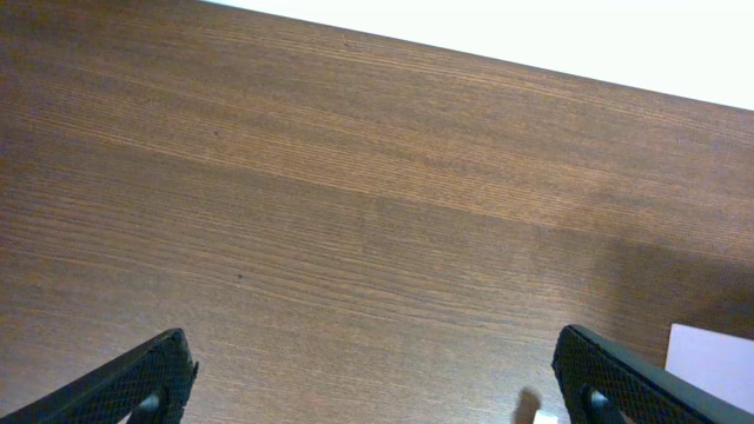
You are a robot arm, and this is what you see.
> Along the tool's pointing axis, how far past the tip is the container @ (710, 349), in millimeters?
Approx. 152 mm.
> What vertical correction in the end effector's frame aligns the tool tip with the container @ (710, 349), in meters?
It's 0.157 m down.
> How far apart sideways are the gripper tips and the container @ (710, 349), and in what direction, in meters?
Probably 0.264 m right.
